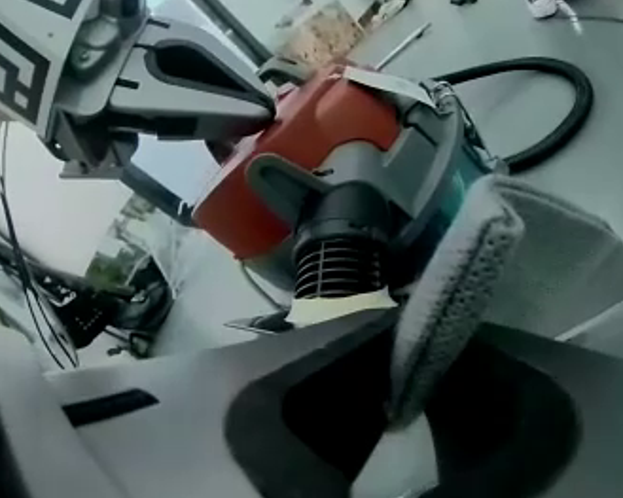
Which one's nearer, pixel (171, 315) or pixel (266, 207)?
Should be pixel (266, 207).
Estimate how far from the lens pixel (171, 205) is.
Estimated at 2.12 m.
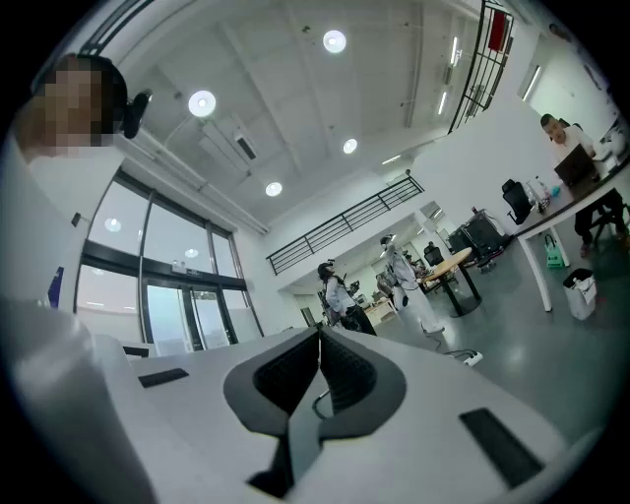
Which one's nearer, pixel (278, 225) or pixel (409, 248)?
Should be pixel (278, 225).
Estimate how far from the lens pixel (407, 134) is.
Estimated at 4.90 m.
